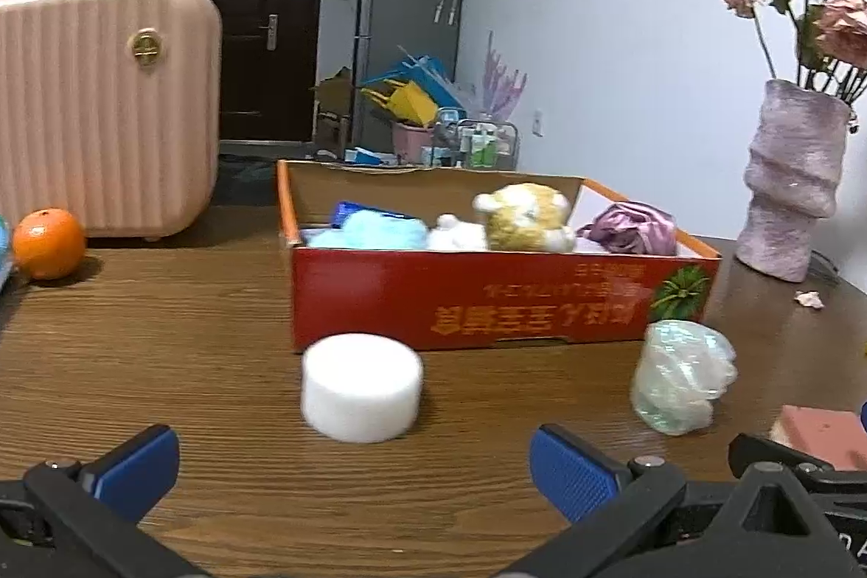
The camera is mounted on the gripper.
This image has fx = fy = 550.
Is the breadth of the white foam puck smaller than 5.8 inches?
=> yep
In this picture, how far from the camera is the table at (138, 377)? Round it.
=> 12 inches
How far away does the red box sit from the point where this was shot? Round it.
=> 14 inches
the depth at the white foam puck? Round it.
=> 10 inches
